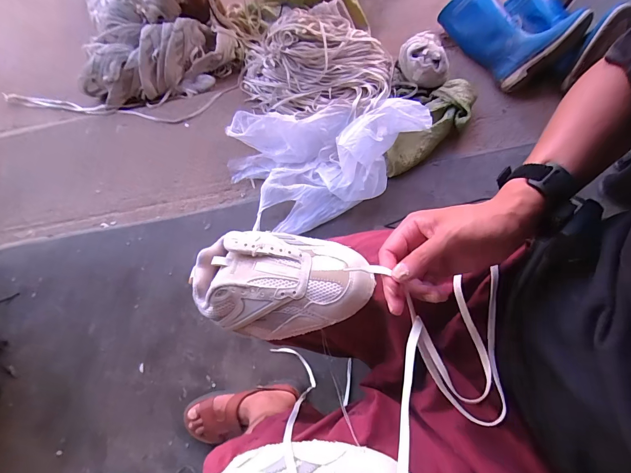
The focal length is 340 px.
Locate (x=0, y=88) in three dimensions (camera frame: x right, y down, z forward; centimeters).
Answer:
(-99.0, -46.6, 106.2)

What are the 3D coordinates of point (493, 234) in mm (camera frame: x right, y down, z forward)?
(154, -2, 293)

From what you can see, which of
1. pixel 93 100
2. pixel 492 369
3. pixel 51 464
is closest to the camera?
pixel 492 369

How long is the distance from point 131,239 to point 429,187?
0.802m

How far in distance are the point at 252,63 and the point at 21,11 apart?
835mm

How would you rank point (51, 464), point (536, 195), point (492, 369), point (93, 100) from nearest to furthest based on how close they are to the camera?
point (536, 195)
point (492, 369)
point (51, 464)
point (93, 100)

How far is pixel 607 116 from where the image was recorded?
12.36 inches

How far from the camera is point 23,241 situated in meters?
0.920

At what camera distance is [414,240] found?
1.051ft

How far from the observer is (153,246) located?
89.5cm

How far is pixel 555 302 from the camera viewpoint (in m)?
0.313

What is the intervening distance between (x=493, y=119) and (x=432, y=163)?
0.676ft

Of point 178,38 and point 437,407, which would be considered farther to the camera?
point 178,38

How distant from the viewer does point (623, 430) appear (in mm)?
250

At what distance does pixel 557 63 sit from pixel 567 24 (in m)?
0.085

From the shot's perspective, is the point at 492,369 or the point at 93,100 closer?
the point at 492,369

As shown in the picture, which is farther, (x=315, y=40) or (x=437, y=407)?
(x=315, y=40)

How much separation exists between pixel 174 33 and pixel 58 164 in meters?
0.501

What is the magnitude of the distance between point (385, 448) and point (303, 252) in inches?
8.86

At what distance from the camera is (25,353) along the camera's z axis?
835mm

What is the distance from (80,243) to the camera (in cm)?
90.5

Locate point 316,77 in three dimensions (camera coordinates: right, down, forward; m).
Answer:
(0.003, -0.442, 0.937)

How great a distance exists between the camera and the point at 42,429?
789 mm
